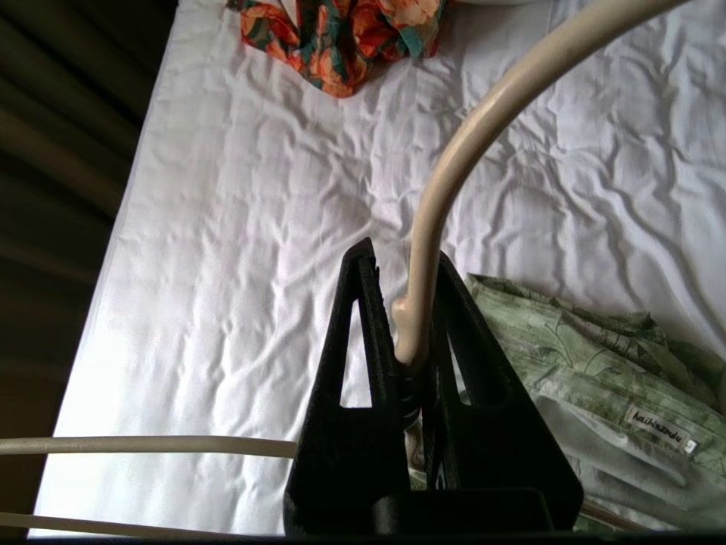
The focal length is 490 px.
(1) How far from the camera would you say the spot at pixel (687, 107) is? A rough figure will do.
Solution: 0.55 metres.
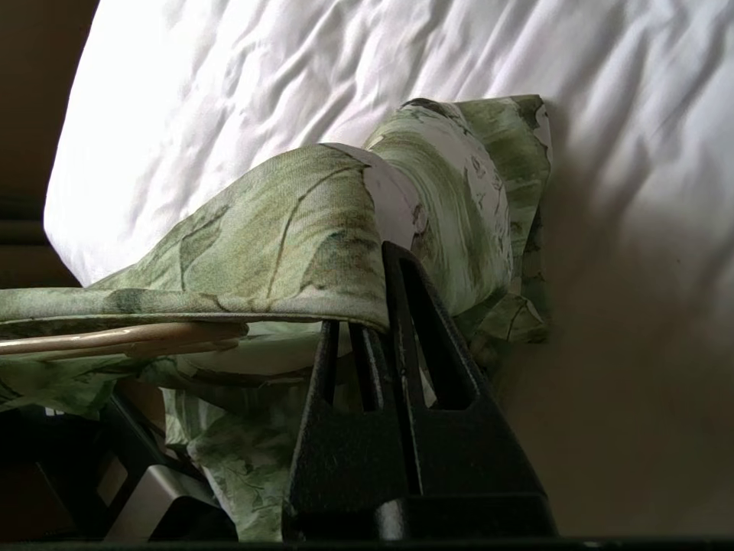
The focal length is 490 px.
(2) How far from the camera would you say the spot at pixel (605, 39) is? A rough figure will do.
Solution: 0.33 metres.
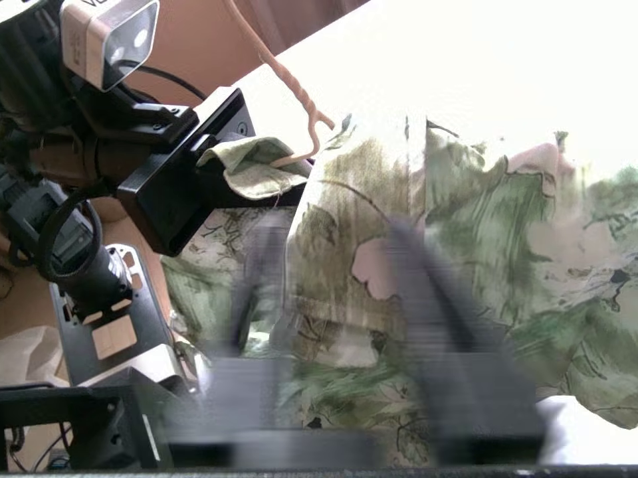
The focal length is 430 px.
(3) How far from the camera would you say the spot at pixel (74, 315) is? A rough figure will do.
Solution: 0.67 metres.
